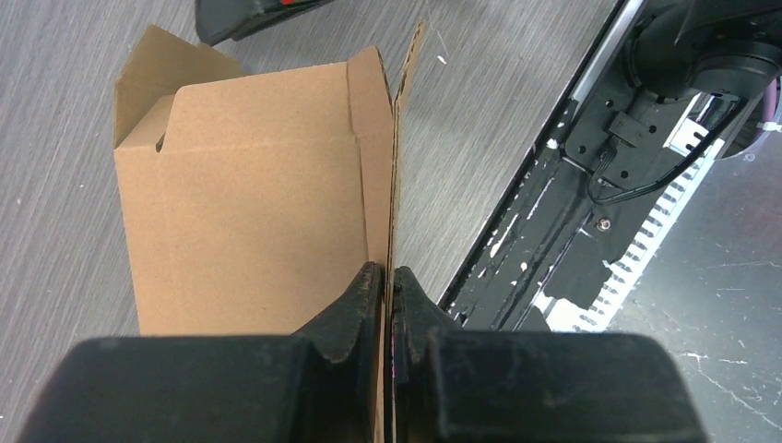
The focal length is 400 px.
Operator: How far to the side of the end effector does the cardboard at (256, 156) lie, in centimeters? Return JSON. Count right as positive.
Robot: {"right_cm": -5.0}
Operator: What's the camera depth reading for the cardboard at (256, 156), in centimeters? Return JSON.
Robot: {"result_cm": 15.5}
